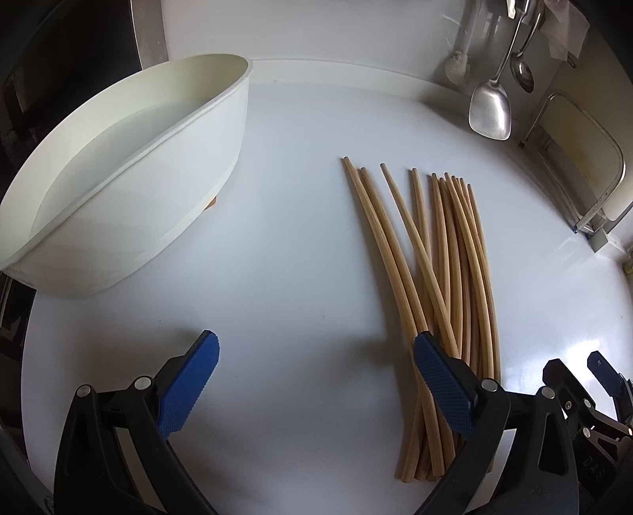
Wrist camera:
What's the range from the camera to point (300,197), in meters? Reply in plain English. Point (300,197) is at a depth of 0.169 meters.
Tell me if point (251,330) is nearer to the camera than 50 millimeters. nope
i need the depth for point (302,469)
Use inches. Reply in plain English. The distance from the camera to point (302,469) is 3.4 inches.
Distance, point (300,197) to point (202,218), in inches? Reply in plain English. Measured in 3D, the distance from point (300,197) to point (202,218) is 2.8 inches.
